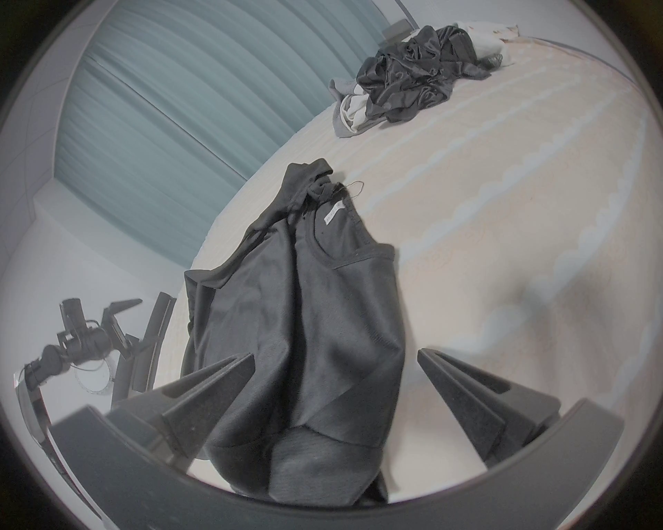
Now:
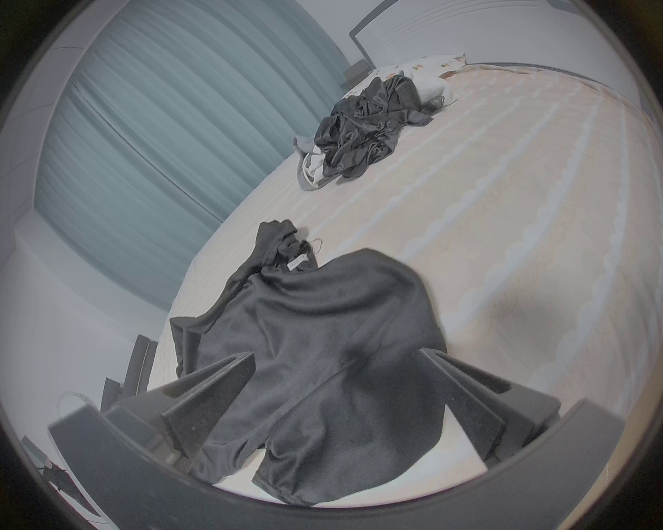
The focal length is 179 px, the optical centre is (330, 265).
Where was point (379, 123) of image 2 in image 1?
[432, 69]
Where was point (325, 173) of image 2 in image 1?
[368, 113]
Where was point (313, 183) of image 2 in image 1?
[351, 128]
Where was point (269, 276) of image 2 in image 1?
[294, 225]
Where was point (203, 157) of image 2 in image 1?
[229, 115]
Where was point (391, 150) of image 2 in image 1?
[446, 97]
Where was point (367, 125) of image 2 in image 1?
[419, 68]
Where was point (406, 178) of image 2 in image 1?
[469, 122]
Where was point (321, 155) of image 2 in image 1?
[364, 96]
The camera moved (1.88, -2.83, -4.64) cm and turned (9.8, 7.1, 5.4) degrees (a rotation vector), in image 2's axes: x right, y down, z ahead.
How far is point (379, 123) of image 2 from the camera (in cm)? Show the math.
Match in image 1: (432, 69)
Lens distortion: too large to triangulate
Estimated depth ≈ 31.0 cm
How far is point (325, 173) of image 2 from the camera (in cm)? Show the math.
Match in image 1: (368, 113)
Lens distortion: too large to triangulate
Estimated depth ≈ 31.3 cm
